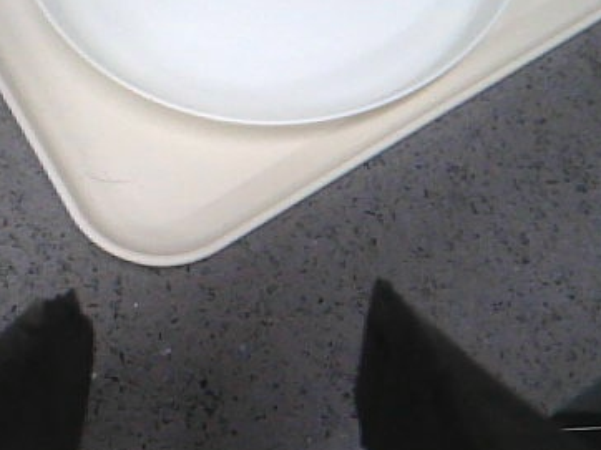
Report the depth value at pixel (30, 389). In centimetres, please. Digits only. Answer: 9.8
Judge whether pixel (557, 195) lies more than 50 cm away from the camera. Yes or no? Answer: No.
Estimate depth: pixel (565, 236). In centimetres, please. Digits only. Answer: 27.5
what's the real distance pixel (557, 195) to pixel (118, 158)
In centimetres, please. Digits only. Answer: 14.7
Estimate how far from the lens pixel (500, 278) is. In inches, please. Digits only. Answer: 10.6
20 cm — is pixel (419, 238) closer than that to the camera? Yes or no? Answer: No.
